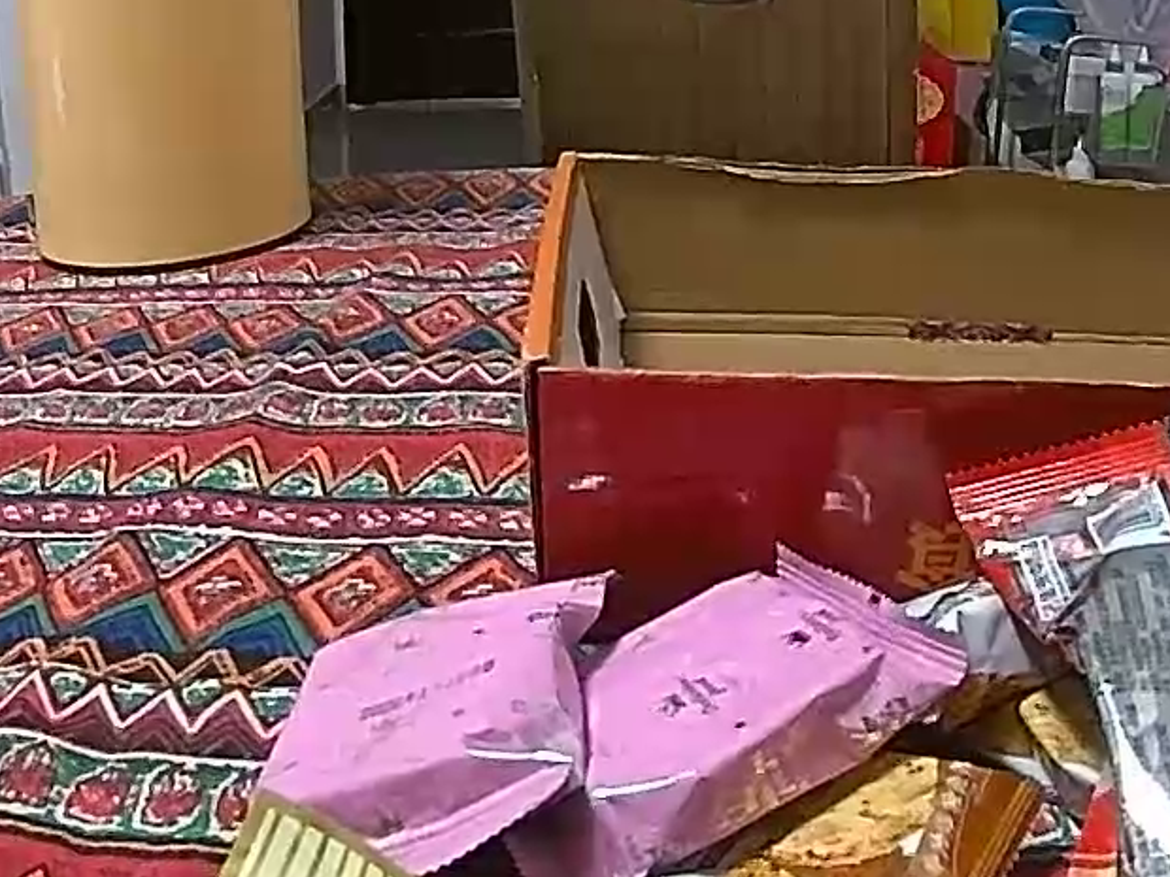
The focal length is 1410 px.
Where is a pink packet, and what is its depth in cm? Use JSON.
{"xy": [776, 678], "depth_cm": 27.1}
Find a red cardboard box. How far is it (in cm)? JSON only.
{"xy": [1018, 329], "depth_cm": 54.9}
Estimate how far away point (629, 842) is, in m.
0.251
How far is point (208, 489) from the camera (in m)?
0.403
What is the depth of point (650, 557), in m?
0.333
